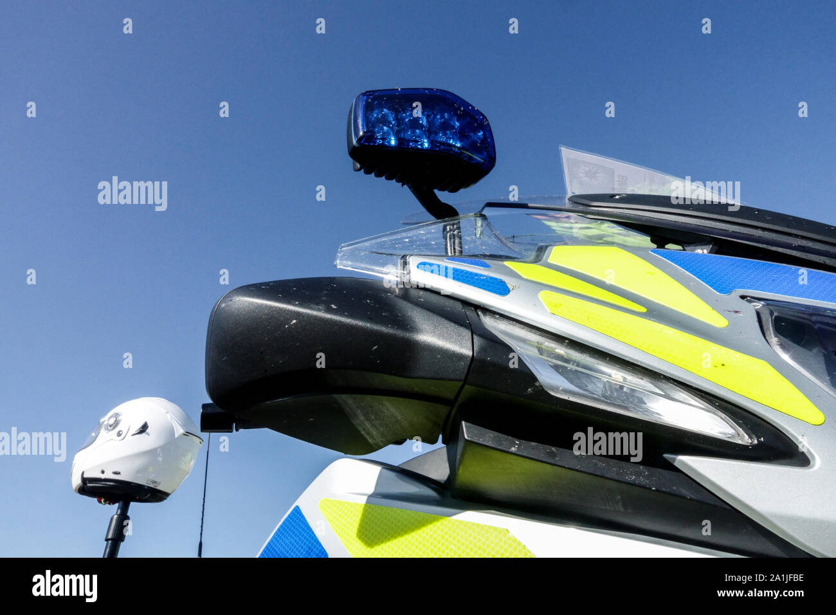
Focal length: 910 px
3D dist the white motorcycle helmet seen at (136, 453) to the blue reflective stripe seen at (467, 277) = 96cm
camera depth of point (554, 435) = 87cm
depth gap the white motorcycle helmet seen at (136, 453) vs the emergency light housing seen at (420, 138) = 65cm
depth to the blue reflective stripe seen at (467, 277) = 91cm
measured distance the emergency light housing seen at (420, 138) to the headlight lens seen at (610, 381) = 33cm
